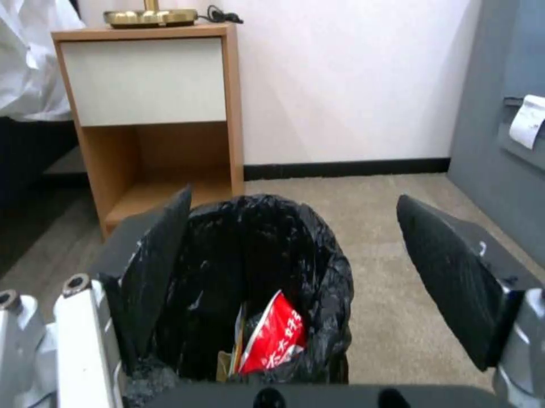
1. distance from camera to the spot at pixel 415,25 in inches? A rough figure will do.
approx. 38 in
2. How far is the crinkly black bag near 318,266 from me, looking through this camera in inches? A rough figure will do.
approx. 14 in
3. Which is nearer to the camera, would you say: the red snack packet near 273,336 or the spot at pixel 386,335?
the red snack packet near 273,336
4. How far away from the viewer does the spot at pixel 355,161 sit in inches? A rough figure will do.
approx. 44 in
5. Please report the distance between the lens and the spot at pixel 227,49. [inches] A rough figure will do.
approx. 26 in
